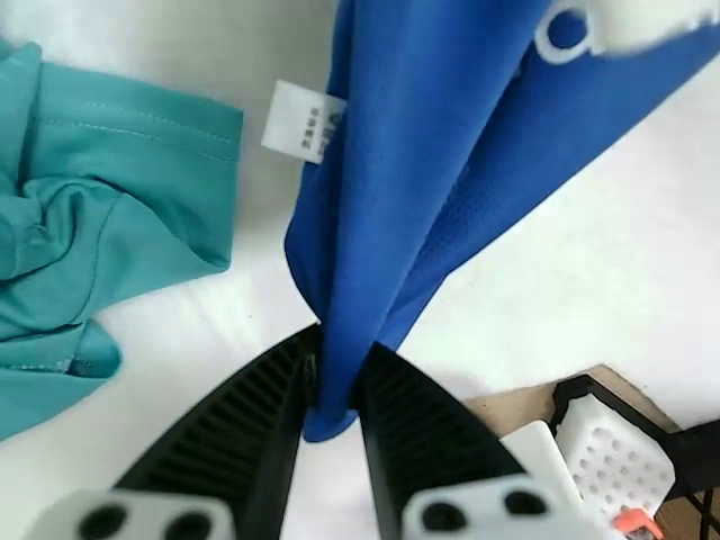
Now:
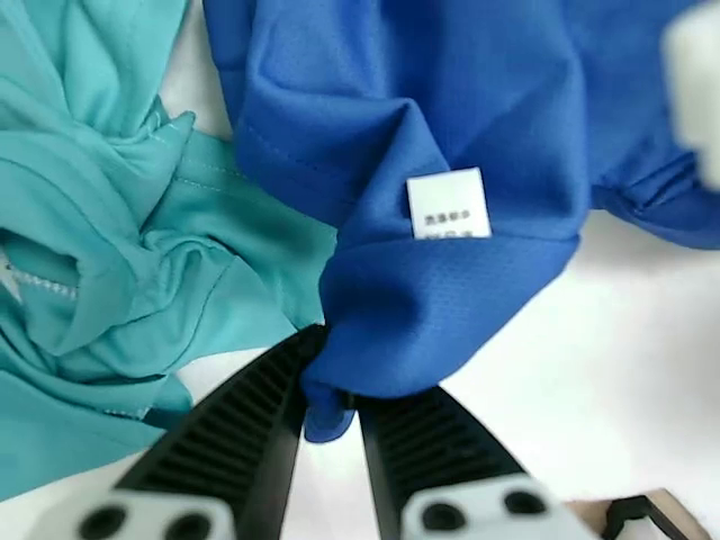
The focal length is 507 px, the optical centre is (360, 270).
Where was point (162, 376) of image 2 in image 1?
[76, 325]
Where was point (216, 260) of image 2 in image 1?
[100, 199]
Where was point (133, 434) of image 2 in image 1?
[61, 387]
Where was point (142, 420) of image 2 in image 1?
[66, 372]
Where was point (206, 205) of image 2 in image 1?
[82, 144]
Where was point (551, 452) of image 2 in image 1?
[486, 345]
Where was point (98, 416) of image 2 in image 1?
[16, 373]
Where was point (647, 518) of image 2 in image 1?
[590, 395]
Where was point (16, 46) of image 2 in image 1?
out of view
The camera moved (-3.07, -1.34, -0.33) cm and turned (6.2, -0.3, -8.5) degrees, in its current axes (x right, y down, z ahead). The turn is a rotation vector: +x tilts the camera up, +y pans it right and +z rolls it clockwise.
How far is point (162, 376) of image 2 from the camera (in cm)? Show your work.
Match in image 1: (76, 325)
Lens distortion: small
Without the rotation = (76, 325) rotated by (-6.2, 0.3, 8.5) degrees = (67, 338)
Disparity in x = 67 - 162 = -95 px
Pixels from centre = 67 - 360 = -293 px
Depth = (focal length * move right - pixels from centre * move ahead) / disparity = (507 * (-3.07) - (-293) * (-0.33)) / (-95) = (-1556.49 - 96.69) / (-95) = -1653.18 / (-95) = 17.4 cm
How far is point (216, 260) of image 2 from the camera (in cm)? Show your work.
Match in image 1: (100, 199)
Lens distortion: small
Without the rotation = (100, 199) rotated by (-6.2, 0.3, 8.5) degrees = (116, 217)
Disparity in x = 116 - 216 = -100 px
Pixels from centre = 116 - 360 = -244 px
Depth = (focal length * move right - pixels from centre * move ahead) / disparity = (507 * (-3.07) - (-244) * (-0.33)) / (-100) = (-1556.49 - 80.52) / (-100) = -1637.01 / (-100) = 16.4 cm
